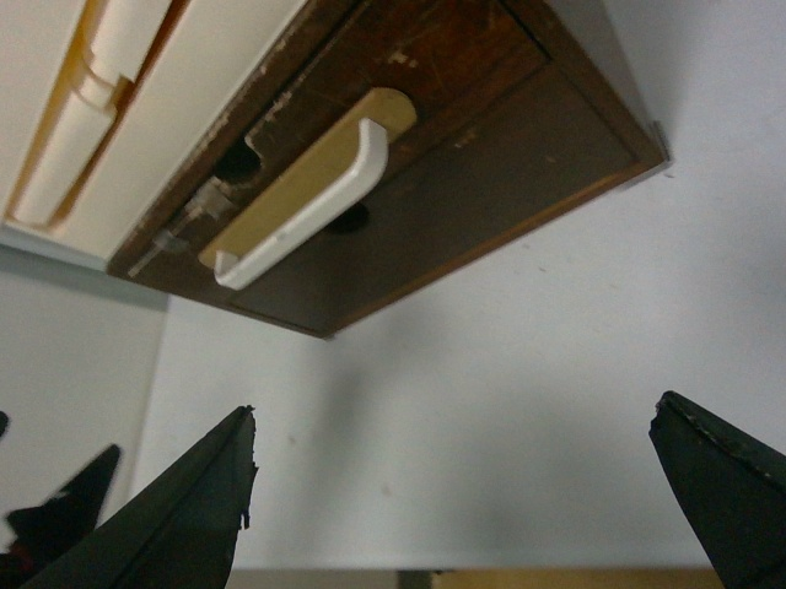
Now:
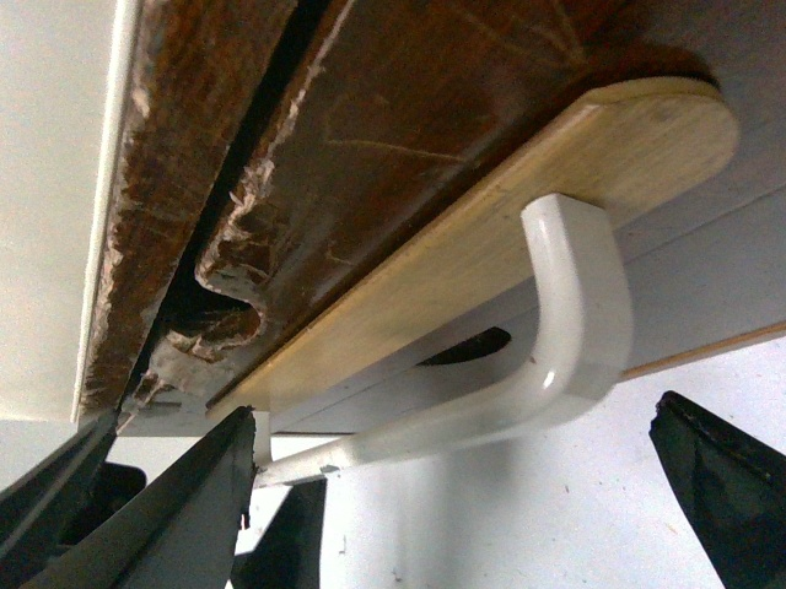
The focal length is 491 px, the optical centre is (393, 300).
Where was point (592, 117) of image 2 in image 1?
[374, 97]
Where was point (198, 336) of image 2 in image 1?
[226, 181]
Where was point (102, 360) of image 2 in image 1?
[178, 185]
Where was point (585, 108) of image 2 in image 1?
[372, 94]
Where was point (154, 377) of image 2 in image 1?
[191, 207]
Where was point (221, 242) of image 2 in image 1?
[264, 122]
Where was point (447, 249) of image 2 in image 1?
[337, 138]
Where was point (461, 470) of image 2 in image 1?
[342, 356]
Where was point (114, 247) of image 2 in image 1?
[227, 117]
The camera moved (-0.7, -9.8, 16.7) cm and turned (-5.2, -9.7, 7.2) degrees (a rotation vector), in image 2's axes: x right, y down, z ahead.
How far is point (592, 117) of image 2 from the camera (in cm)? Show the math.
Same point in image 1: (374, 97)
Lens distortion: small
With the camera's turn undone = (374, 97) rotated by (5.2, 9.7, -7.2) degrees = (429, 41)
Parallax in x = 429 - 592 = -163 px
Pixels from centre = 429 - 393 = 36 px
Depth = (focal length * move right - pixels from centre * move ahead) / parallax = (491 * (-0.7) - 36 * 16.7) / (-163) = (-343.7 - 601.2) / (-163) = -944.9 / (-163) = 5.8 cm
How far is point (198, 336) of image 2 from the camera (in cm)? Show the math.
Same point in image 1: (226, 181)
Lens distortion: small
With the camera's turn undone = (226, 181) rotated by (5.2, 9.7, -7.2) degrees = (296, 156)
Parallax in y = 156 - 336 = -180 px
Pixels from centre = 156 - 300 = -144 px
Depth = (focal length * move down - pixels from centre * move ahead) / parallax = (491 * (-9.8) - (-144) * 16.7) / (-180) = (-4811.8 - (-2404.8)) / (-180) = -2407 / (-180) = 13.4 cm
